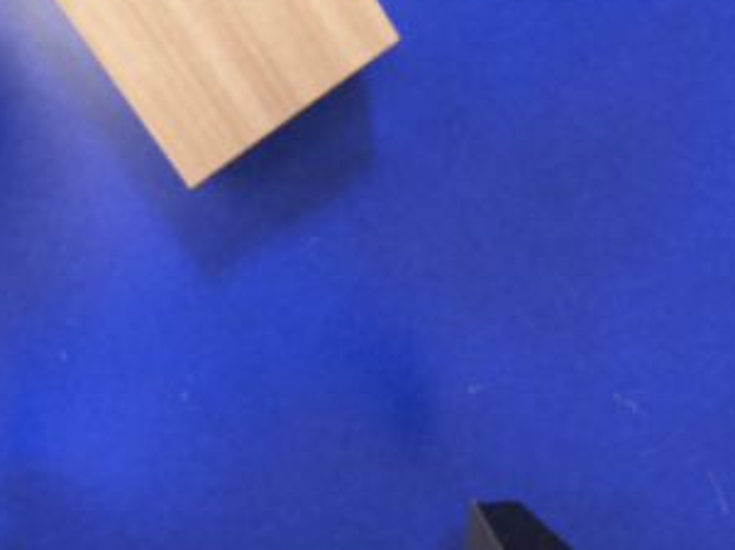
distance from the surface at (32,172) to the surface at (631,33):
0.103 m
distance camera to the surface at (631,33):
0.149 m
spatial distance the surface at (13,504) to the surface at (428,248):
0.092 m
